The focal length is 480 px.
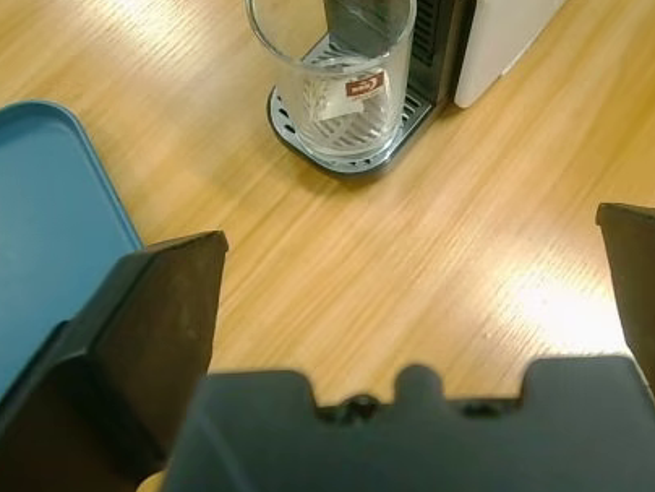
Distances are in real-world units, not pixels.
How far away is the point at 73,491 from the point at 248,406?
40 millimetres

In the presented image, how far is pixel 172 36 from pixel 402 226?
0.668 ft

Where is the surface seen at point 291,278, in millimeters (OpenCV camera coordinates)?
(-21, 19, 288)

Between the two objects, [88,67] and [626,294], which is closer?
[626,294]

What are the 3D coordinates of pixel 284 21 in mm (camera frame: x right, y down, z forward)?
(-21, -112, 254)

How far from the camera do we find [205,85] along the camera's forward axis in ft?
1.101

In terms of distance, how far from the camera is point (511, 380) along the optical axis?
0.257 m

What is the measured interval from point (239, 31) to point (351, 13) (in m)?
0.104

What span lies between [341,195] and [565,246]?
0.142 m

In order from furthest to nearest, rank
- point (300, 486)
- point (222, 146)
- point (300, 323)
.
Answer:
point (222, 146) > point (300, 323) > point (300, 486)

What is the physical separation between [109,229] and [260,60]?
14.4 centimetres

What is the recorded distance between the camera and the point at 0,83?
1.141 ft

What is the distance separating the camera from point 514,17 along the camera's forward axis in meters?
0.261

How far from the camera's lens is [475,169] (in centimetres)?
30.0

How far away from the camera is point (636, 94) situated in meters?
0.308

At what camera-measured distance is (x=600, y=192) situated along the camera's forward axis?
28.8cm

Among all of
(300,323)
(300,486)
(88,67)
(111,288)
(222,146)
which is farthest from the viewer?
(88,67)

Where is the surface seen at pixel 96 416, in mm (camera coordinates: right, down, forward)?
(-36, 27, 81)

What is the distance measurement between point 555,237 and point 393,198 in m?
0.104

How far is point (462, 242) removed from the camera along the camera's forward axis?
0.286 metres

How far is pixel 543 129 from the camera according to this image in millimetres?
305

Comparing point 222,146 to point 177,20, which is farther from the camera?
point 177,20

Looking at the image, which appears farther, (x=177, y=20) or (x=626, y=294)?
(x=177, y=20)
